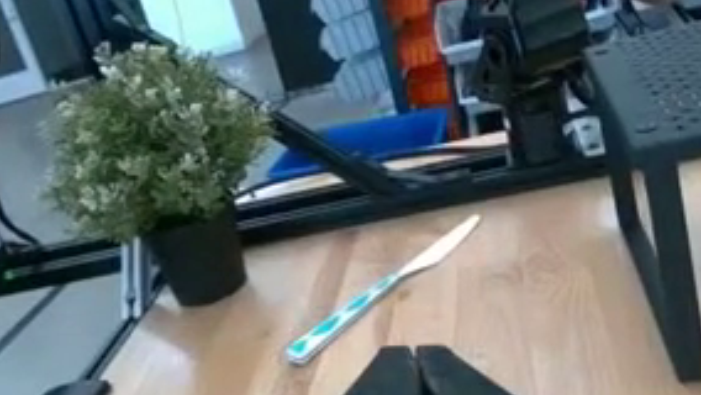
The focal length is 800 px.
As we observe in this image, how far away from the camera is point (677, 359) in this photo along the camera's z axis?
1.352 feet

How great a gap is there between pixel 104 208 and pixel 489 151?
0.39 m

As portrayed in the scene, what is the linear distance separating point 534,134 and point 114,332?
40.3cm

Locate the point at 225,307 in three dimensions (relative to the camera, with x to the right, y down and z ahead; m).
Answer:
(-0.105, 0.093, 0.663)

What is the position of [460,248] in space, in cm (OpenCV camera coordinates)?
(8.9, 4.2, 64.7)

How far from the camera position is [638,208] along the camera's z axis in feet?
2.03

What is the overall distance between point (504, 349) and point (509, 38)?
0.924ft

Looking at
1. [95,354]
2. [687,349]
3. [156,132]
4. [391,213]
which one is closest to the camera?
[687,349]

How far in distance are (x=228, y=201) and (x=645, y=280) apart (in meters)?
0.32

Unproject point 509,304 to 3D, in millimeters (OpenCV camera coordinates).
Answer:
(108, 74, 543)

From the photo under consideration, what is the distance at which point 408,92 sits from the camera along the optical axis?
9.411 ft

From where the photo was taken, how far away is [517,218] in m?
0.67

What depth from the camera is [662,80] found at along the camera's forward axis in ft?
1.49

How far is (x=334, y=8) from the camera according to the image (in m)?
2.88

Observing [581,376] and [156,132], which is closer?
[581,376]

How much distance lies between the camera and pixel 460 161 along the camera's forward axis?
77.7 cm

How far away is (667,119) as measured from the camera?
394 mm

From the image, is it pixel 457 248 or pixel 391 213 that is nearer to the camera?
pixel 457 248

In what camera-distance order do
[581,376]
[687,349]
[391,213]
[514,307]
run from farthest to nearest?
[391,213] > [514,307] > [581,376] > [687,349]

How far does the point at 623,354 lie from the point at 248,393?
23.9 cm

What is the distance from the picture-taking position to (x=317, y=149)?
73.3cm

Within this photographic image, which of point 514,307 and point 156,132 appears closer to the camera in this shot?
point 514,307

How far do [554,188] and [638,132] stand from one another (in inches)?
12.76
